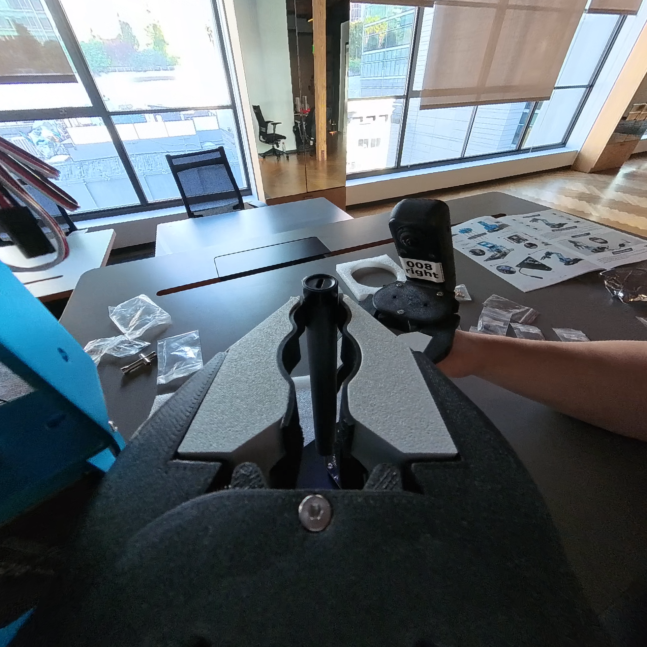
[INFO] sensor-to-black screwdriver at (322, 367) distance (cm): 15
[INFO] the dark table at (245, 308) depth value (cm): 48
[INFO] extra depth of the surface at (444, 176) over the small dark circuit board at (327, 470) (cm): 378
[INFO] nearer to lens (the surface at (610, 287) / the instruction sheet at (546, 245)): surface at (610, 287)
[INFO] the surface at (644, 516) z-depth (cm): 24
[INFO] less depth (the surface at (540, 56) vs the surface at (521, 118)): surface at (540, 56)
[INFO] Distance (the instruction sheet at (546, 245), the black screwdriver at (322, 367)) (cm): 69
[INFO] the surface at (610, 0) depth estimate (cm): 351
